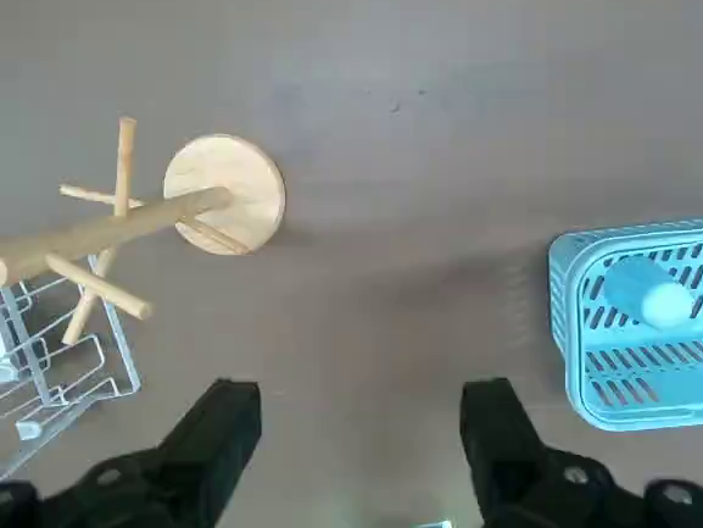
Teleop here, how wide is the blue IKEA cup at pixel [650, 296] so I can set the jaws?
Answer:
6.4 centimeters
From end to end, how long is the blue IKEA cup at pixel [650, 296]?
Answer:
10.7 centimeters
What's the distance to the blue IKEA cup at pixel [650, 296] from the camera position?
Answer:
51.5 centimeters
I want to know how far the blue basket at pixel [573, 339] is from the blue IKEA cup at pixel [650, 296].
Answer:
11.9 centimeters
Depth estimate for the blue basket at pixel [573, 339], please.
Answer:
46.8 centimeters
